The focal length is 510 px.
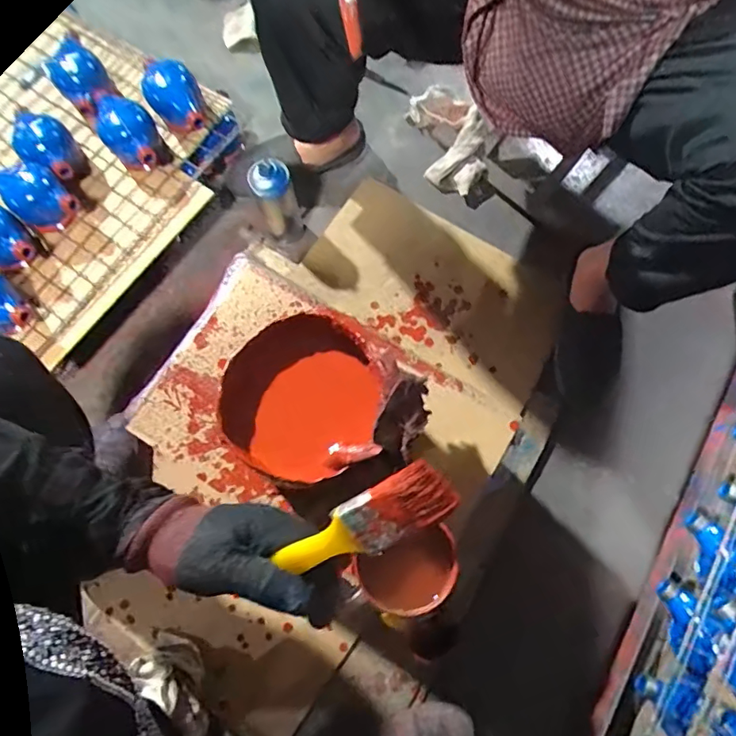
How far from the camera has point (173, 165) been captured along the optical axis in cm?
83.7

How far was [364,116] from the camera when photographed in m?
1.085

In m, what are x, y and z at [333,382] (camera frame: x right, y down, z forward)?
(-0.038, 0.016, 0.561)

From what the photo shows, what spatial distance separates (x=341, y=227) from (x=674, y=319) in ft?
1.864

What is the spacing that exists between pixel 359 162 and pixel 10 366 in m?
0.717

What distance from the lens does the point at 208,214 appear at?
942 millimetres

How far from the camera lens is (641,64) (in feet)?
1.876

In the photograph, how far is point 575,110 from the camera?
25.17 inches

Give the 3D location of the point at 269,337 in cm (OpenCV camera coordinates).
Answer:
(-10.0, -3.1, 51.8)

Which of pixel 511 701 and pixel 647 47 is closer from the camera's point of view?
pixel 647 47

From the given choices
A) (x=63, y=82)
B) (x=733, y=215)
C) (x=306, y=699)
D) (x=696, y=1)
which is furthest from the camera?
(x=63, y=82)

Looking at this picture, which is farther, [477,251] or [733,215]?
[477,251]

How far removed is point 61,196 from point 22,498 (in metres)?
0.610

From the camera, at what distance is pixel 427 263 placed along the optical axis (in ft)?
3.006

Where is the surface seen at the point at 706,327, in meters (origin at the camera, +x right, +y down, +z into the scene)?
(0.524, -0.063, 0.792)

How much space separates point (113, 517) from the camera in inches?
13.23

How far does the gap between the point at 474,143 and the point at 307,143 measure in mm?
308

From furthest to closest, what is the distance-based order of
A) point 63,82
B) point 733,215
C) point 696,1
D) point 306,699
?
1. point 63,82
2. point 306,699
3. point 696,1
4. point 733,215

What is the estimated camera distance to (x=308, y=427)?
57.3 cm

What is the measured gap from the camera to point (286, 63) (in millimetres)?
612

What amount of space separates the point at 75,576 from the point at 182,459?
247mm

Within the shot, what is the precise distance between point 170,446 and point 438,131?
76.0cm
